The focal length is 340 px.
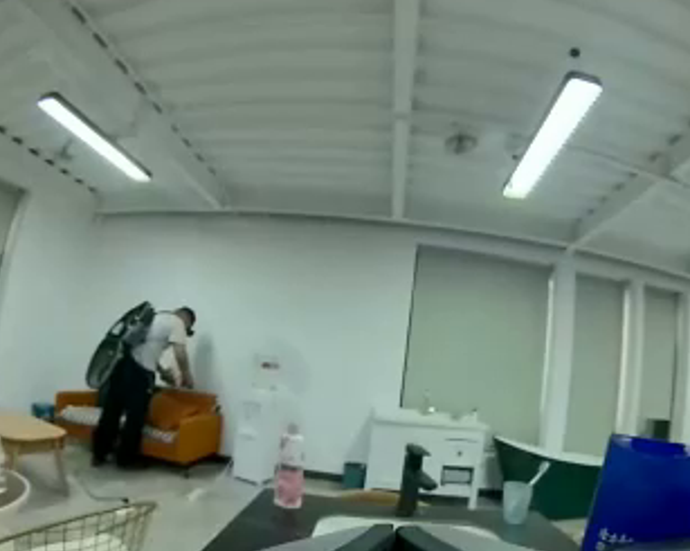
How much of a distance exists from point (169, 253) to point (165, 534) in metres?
2.960

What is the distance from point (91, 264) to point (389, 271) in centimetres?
360.3

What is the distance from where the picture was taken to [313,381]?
3167mm

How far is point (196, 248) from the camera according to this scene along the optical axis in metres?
3.728

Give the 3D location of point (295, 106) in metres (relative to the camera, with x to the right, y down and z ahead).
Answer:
(-0.356, -1.197, 2.396)

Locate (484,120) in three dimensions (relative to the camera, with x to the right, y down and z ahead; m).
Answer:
(0.900, -1.081, 2.171)

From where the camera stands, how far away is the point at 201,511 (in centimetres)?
188.5

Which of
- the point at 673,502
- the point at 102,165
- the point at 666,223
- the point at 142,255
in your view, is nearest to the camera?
the point at 673,502

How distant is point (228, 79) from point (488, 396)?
340.9cm

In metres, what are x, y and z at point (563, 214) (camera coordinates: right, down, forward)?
(2.104, -0.688, 3.007)

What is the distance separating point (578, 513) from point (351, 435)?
2.220 m

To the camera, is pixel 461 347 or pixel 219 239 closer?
pixel 461 347

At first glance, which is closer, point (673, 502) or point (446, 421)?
point (673, 502)

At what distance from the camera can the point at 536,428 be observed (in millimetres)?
2844

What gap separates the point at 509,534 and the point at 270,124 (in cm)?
284.3

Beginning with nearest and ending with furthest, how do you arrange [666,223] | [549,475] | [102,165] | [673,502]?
[673,502] → [549,475] → [666,223] → [102,165]

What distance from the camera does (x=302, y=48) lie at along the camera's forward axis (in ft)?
6.211

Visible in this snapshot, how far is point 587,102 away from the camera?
4.597ft

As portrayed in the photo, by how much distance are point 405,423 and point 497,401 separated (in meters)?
1.167

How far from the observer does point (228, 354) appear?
131.09 inches

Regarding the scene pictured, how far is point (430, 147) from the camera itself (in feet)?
8.439

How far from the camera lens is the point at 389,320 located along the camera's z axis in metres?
3.299
